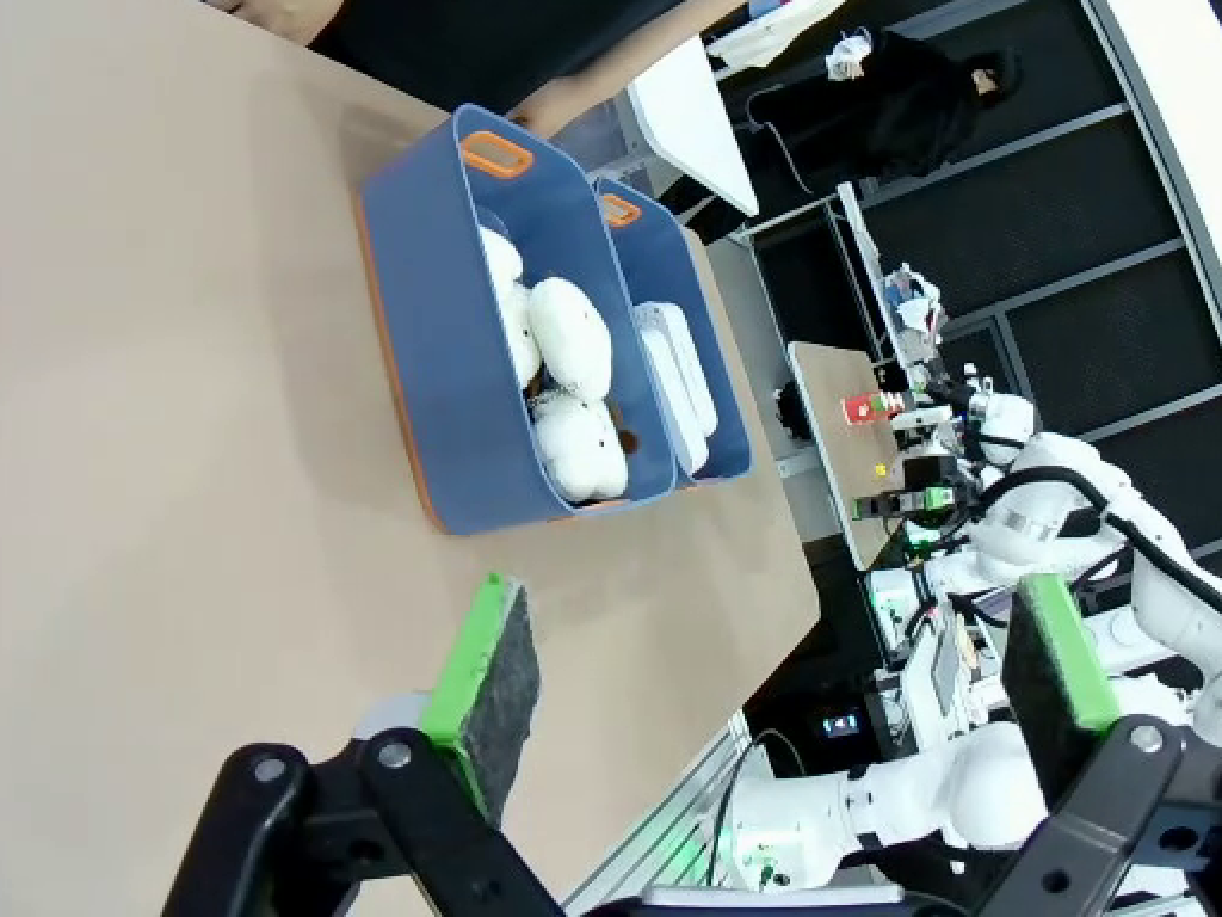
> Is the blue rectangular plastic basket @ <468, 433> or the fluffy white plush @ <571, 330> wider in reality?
blue rectangular plastic basket
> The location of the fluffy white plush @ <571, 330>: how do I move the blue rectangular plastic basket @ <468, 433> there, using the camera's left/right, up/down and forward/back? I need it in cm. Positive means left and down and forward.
-4.1, -6.3, 11.2
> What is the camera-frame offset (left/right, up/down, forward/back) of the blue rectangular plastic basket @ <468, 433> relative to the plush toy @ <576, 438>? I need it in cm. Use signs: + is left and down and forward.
4.1, -1.4, -12.9
